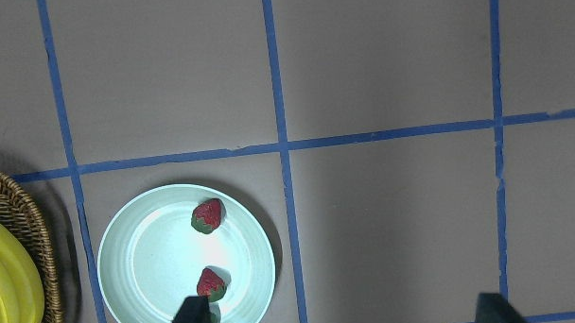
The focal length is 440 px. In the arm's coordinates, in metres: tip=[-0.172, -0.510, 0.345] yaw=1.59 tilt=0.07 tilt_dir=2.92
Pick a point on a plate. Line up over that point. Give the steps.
Plate: at (142, 258)
Spot straight below the gripper: (322, 192)
Error right in the image ≈ -0.207 m
Error up in the image ≈ -0.070 m
Image right, in the arm's axes = (cos(yaw), sin(yaw)) = (cos(1.59), sin(1.59)) = (-0.019, 1.000)
Image up, in the arm's axes = (-sin(yaw), cos(yaw)) = (-1.000, -0.019)
Move = error right · image right + error up · image up = -0.207 · (-0.019, 1.000) + (-0.070) · (-1.000, -0.019) = (0.074, -0.206) m
New position = tip + move = (-0.172, -0.510) + (0.074, -0.206) = (-0.098, -0.716) m
Distance to move = √(0.074² + (-0.206)²) = 0.219 m
Already lined up (within 0.02 m)? 0.219 ≥ 0.02, so no
